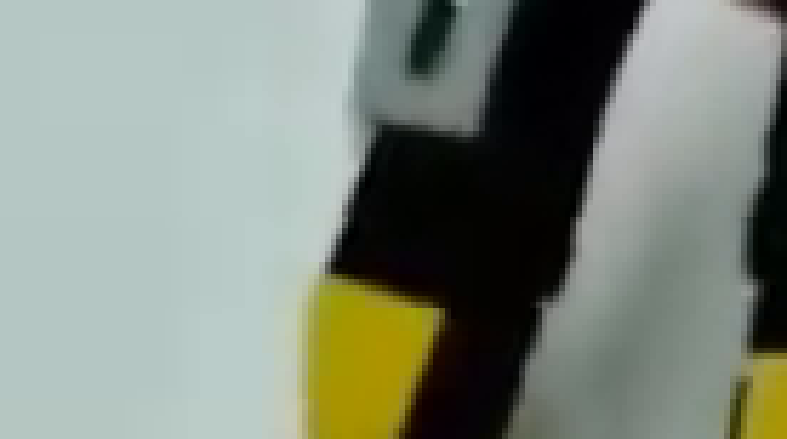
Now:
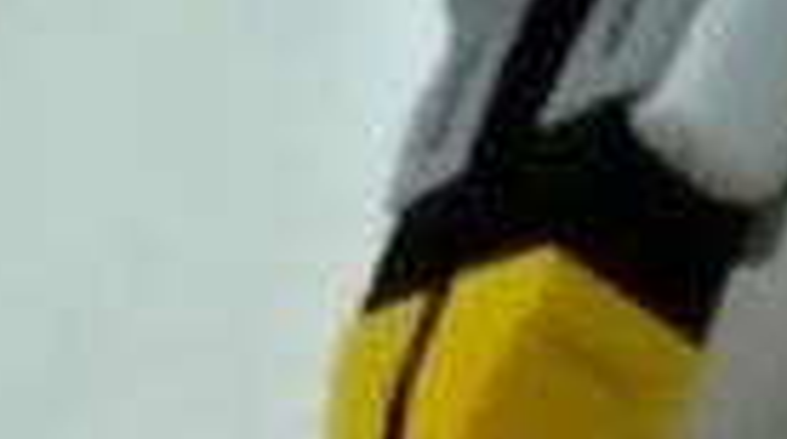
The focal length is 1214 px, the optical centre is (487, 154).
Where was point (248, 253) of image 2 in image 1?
[252, 110]
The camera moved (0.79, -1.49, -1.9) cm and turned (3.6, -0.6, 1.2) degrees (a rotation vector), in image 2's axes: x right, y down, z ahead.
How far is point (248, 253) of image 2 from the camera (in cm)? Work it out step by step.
Same point in image 1: (252, 110)
Lens distortion: small
Without the rotation = (252, 110) rotated by (-3.6, 0.6, -1.2) degrees = (265, 191)
Parallax in y = 191 - 253 = -62 px
Pixels from centre = 191 - 154 = 37 px
Depth = (focal length · move down - pixels from centre · move ahead) / parallax = (1214 · (-1.49) - 37 · (-1.9)) / (-62) = (-1808.86 - (-70.3)) / (-62) = -1738.56 / (-62) = 28.0 cm
